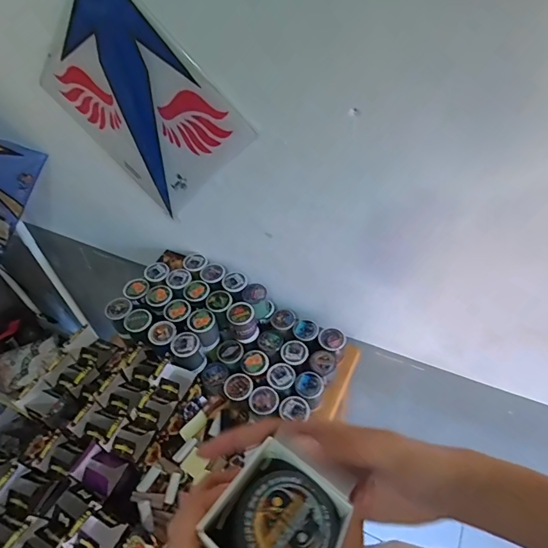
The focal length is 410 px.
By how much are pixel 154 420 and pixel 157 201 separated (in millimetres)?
452

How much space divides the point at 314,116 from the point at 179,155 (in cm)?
28.4

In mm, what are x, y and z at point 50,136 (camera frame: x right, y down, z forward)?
(-502, -310, 922)

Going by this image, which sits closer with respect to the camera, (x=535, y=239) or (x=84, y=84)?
(x=535, y=239)

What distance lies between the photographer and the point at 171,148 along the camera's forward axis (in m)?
0.76

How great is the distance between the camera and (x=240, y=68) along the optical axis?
0.61 meters

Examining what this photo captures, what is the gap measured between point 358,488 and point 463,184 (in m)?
0.47

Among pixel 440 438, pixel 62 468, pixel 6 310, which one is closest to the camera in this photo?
pixel 62 468

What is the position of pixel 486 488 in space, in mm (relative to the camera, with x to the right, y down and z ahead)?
(150, 151, 289)

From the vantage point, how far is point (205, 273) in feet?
3.02

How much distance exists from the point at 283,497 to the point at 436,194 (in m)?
0.49

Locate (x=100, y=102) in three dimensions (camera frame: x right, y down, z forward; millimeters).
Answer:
(-320, -315, 756)

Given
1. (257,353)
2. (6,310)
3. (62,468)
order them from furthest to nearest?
(6,310)
(257,353)
(62,468)

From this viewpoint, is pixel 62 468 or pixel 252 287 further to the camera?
pixel 252 287

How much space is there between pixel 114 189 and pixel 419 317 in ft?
2.36

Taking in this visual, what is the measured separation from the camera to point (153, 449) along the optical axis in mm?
741

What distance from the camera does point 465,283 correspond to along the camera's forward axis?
2.225ft

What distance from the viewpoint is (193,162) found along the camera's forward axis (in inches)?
29.71

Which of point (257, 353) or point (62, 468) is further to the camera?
point (257, 353)

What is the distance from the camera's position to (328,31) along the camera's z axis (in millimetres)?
529

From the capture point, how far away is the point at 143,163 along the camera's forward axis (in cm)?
82.5

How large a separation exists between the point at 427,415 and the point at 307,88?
0.76 m

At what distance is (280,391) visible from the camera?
2.649ft
